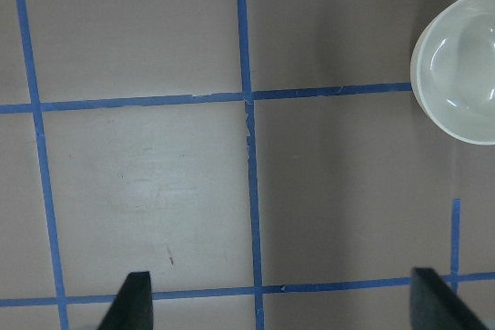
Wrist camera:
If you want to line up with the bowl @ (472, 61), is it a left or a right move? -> right
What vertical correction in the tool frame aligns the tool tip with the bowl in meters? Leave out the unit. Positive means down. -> -0.095
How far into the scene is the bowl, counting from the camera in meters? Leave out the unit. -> 0.466
